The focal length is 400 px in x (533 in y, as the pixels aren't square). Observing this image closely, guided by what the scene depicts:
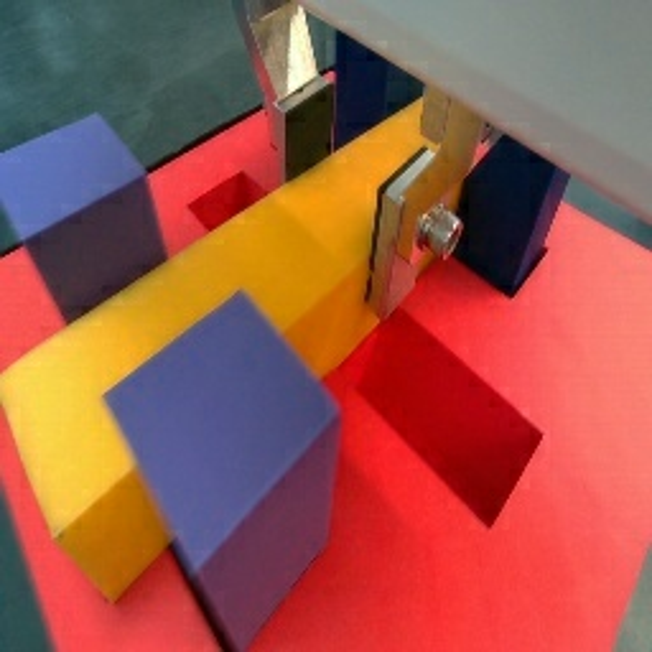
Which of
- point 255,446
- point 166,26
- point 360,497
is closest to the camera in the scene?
point 255,446

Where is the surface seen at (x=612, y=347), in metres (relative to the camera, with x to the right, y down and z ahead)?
(0.108, 0.005, 0.145)

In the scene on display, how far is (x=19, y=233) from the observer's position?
95mm

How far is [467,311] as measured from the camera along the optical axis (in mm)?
155

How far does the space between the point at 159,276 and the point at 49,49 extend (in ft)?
0.79

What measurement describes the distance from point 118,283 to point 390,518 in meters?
0.10

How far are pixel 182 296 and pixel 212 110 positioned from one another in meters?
0.25

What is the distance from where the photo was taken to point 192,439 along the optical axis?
69mm

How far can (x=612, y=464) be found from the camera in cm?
12.2

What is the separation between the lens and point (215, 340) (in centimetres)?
8.1

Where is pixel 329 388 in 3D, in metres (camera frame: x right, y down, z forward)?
(0.004, 0.015, 0.139)

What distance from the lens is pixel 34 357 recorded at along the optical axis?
10.1cm

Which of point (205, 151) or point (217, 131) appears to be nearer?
point (205, 151)

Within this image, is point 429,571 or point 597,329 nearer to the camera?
point 429,571

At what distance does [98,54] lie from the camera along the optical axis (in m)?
0.28

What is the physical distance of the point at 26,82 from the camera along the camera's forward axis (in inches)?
10.26

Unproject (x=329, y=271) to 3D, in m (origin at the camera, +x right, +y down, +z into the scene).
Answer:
(0.003, -0.013, 0.118)

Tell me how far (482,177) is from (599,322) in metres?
0.06

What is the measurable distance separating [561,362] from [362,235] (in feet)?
0.27

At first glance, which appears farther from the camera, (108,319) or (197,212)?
(197,212)

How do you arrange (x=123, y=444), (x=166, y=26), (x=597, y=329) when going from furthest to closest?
(x=166, y=26) → (x=597, y=329) → (x=123, y=444)

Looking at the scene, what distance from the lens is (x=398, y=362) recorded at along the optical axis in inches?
6.65

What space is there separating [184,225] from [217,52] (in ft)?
0.65
